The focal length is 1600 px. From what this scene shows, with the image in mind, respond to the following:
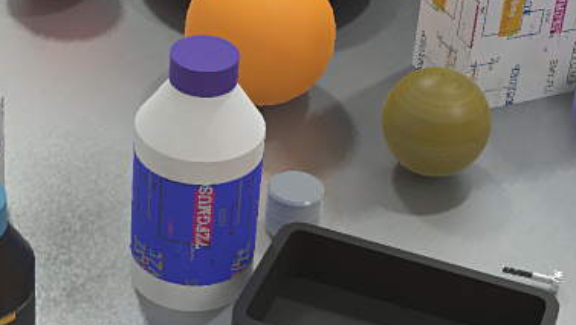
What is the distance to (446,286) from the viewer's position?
726 millimetres

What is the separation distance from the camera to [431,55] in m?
0.898

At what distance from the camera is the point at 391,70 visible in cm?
91.4

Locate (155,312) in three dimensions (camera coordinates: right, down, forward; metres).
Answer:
(-0.060, 0.068, 0.729)

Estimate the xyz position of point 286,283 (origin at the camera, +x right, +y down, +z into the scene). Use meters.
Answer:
(-0.001, 0.056, 0.749)

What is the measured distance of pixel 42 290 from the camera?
2.411ft

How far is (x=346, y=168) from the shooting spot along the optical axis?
0.832 m

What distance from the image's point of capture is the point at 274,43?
0.825 metres

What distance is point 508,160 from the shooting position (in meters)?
0.850

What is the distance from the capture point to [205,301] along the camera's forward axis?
0.730m

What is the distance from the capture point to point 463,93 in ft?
2.630

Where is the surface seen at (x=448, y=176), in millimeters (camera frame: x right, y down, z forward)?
(84, 7, 834)
